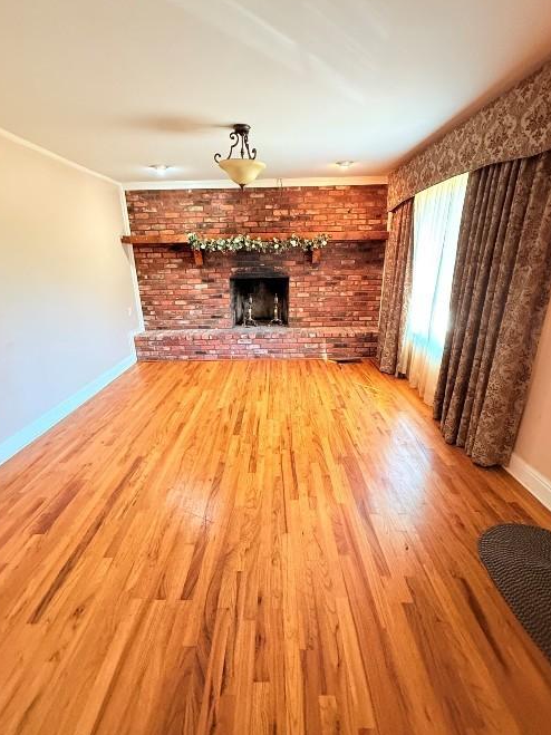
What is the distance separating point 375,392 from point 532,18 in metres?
2.69

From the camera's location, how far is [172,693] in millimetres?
1048

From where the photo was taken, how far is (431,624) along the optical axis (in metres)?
1.25

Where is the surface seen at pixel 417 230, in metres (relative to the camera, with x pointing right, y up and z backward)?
(1.48, 1.42, -3.57)

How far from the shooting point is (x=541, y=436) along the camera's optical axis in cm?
190

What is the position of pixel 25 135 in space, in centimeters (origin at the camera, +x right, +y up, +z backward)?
(-191, 176, -262)

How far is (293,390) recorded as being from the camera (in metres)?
3.58

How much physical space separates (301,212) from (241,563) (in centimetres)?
431

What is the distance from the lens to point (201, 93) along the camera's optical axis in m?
1.97

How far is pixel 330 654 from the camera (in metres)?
1.15

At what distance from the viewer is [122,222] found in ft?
14.8

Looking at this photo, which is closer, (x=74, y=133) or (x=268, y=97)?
(x=268, y=97)

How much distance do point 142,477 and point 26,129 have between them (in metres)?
2.65

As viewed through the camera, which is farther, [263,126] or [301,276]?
[301,276]

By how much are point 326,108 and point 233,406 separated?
238 cm

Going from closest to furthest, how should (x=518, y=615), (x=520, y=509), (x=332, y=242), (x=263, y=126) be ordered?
(x=518, y=615) → (x=520, y=509) → (x=263, y=126) → (x=332, y=242)

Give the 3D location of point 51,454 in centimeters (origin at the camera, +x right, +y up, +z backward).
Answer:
(-167, -66, -246)

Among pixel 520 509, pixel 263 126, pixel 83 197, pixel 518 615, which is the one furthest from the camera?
pixel 83 197

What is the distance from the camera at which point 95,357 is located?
12.1 feet

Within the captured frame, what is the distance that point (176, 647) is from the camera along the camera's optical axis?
1.18 metres

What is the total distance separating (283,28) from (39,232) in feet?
8.24

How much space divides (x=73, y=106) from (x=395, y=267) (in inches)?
128

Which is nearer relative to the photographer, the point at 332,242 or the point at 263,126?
the point at 263,126
